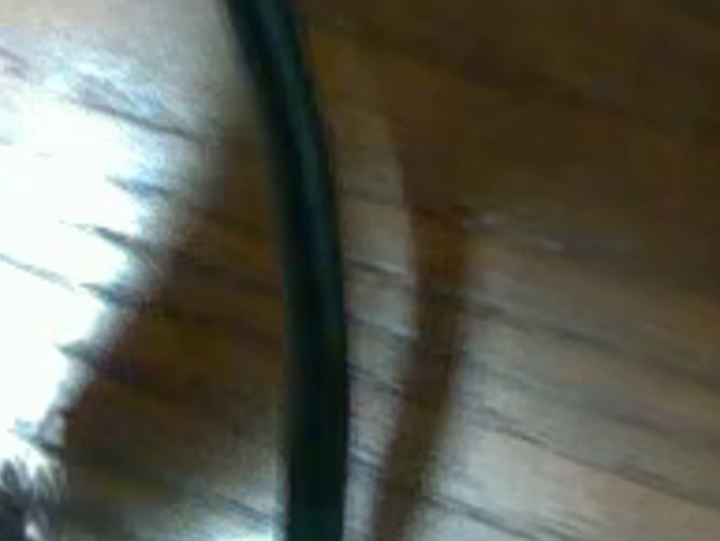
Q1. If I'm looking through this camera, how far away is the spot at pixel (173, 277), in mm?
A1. 100 millimeters.

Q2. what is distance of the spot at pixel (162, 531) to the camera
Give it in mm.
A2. 109 millimeters.

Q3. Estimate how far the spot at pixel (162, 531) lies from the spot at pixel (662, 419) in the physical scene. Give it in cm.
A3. 4.3 centimeters.

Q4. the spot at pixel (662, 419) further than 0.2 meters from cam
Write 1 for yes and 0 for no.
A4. 0

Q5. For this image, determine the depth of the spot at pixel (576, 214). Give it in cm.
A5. 9.1 centimeters.

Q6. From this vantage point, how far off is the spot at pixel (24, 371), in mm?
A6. 106 millimeters.

